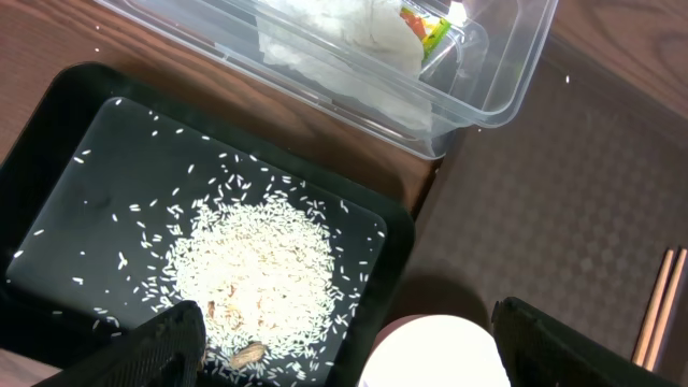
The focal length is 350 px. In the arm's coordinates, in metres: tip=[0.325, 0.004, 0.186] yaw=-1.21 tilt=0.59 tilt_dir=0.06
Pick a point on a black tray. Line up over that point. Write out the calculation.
Black tray: pixel (51, 338)
Spot straight below the gripper: (297, 260)
Error right in the image ≈ -0.171 m
Error up in the image ≈ -0.054 m
Image right, in the arm's axes = (cos(yaw), sin(yaw)) = (cos(-1.21), sin(-1.21)) = (0.353, -0.936)
Image up, in the arm's axes = (-sin(yaw), cos(yaw)) = (0.936, 0.353)
Move = error right × image right + error up × image up = -0.171 × (0.353, -0.936) + (-0.054) × (0.936, 0.353) = (-0.111, 0.141) m
Target = tip + move = (0.325, 0.004) + (-0.111, 0.141) = (0.214, 0.145) m
Distance to move = √((-0.111)² + 0.141²) = 0.179 m
Lined up already (within 0.02 m)? 0.179 ≥ 0.02, so no
